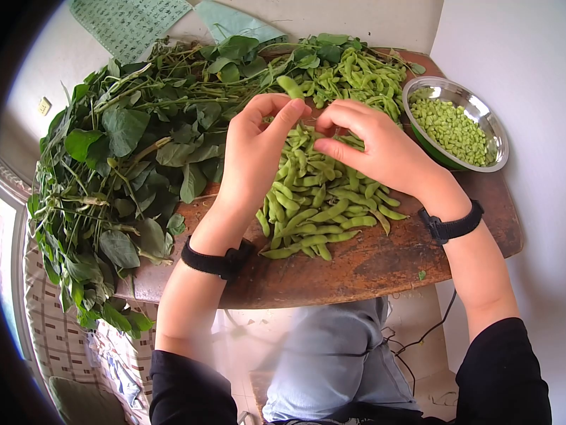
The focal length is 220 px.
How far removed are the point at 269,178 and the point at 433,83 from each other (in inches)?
13.57

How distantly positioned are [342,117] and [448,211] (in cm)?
14.7

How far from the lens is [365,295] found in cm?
25.3

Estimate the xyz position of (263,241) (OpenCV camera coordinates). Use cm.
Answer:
(-2.8, 4.0, 30.3)

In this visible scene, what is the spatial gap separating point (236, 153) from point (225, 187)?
0.032m

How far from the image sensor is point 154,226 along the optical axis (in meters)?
0.333

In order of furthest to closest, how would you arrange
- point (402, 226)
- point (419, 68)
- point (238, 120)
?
point (419, 68), point (402, 226), point (238, 120)

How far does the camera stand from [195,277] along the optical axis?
0.211 metres

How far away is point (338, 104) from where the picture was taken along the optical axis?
192 millimetres

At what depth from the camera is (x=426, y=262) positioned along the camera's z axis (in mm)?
247

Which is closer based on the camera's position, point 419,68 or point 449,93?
point 449,93

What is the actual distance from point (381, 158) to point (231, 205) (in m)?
0.145

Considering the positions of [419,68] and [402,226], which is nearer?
[402,226]

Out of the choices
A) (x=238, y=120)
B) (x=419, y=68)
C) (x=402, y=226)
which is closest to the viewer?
(x=238, y=120)

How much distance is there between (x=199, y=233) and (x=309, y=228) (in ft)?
0.444

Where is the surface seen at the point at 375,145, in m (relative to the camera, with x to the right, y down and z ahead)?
(0.083, -0.061, 0.179)

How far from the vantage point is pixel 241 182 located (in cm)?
19.0

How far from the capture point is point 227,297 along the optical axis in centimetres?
28.8

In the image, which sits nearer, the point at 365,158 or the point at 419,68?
the point at 365,158

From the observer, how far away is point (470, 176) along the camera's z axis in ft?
0.907

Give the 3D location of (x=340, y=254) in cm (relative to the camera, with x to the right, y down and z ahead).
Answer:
(7.6, 5.6, 27.8)

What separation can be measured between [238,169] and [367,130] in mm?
122

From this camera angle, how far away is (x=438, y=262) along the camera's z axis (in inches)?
9.54
